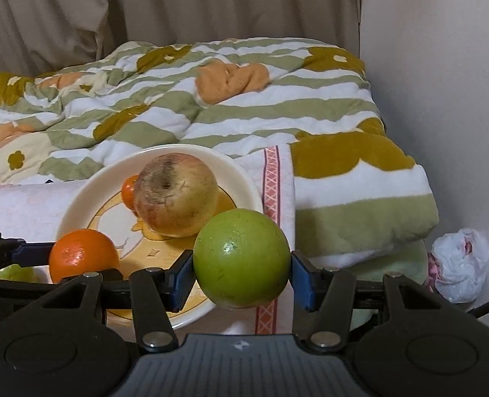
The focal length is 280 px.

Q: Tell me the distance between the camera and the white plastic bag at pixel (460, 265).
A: 45cm.
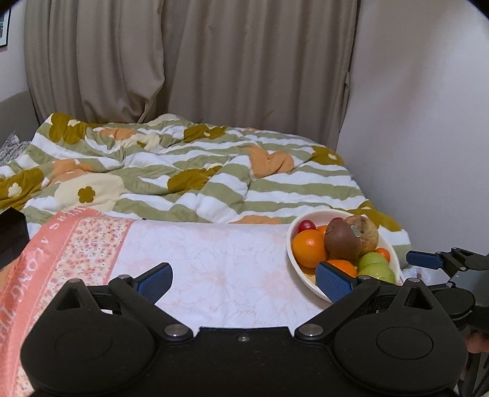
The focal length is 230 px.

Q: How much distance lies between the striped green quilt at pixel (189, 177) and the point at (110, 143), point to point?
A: 48cm.
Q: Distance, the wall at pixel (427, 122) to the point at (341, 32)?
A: 80cm.
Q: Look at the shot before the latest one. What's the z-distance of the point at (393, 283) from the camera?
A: 8cm.
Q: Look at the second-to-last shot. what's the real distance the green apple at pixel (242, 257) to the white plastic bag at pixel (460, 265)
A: 56cm.
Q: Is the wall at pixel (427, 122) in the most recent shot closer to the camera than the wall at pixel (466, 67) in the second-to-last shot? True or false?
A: False.
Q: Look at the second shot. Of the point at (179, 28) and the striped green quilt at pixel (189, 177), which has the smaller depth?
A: The striped green quilt at pixel (189, 177).
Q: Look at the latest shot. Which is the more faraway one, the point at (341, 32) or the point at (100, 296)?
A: The point at (341, 32).
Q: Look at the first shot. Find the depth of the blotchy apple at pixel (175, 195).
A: 21cm.
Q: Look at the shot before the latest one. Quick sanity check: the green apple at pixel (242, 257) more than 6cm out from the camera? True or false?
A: True.
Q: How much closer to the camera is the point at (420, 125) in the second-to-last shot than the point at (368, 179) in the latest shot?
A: 35cm.
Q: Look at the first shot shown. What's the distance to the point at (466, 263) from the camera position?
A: 44cm.
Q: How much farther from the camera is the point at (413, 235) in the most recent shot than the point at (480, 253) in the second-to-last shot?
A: 30cm.
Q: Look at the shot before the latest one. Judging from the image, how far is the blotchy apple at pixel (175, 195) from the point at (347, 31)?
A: 120cm.
